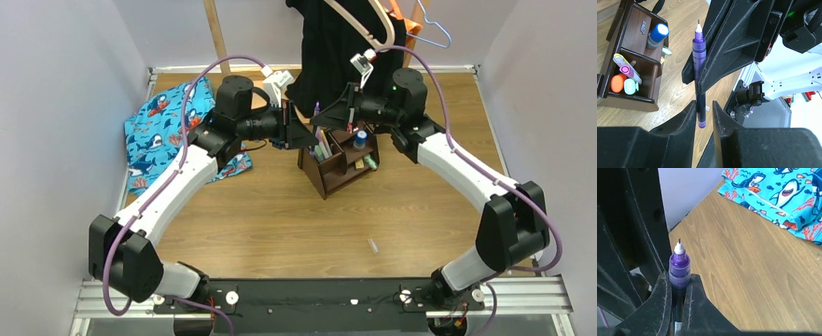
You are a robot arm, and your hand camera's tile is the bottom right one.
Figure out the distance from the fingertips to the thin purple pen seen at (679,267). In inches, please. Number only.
1.3

